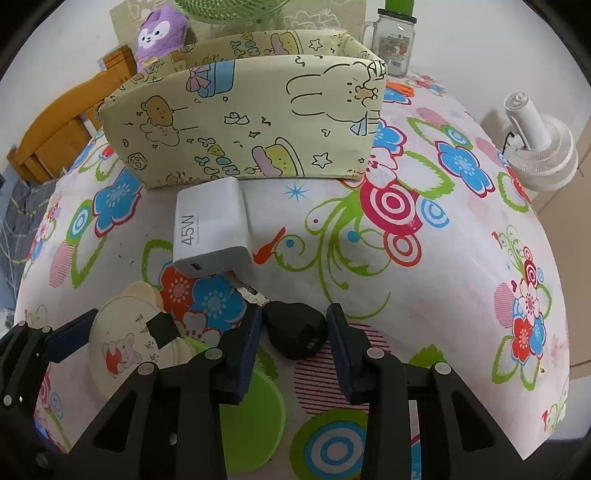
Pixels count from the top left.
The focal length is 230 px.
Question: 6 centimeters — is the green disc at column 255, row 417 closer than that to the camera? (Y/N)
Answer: N

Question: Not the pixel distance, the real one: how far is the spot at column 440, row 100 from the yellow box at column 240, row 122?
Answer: Around 0.373 meters

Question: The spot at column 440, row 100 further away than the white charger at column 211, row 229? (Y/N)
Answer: Y

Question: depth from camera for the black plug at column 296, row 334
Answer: Around 0.111 meters

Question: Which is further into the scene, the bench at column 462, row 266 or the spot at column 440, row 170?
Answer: The spot at column 440, row 170

